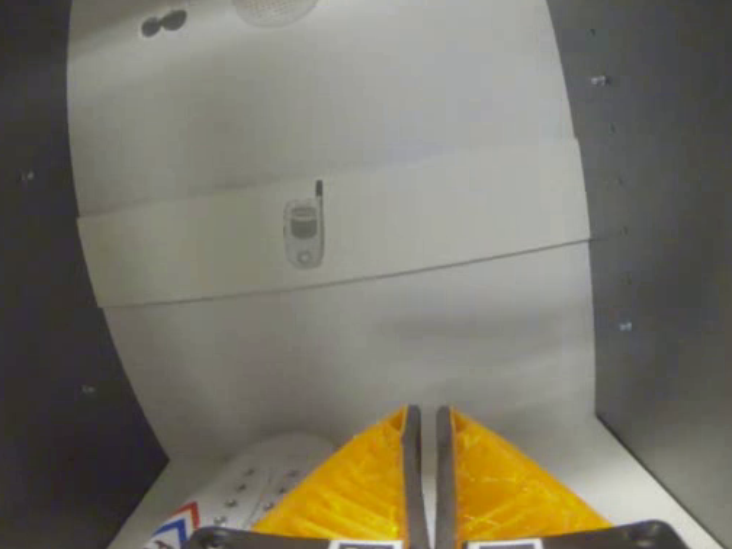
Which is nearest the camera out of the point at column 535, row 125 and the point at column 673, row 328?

The point at column 673, row 328.

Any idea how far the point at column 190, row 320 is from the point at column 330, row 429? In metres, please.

About 0.130 m.

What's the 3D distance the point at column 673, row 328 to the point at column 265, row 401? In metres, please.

About 0.264 m.

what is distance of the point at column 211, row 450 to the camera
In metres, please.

About 0.342 m.

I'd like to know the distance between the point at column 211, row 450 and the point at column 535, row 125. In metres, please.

About 0.361 m.

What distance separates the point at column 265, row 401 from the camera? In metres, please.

About 0.325 m.

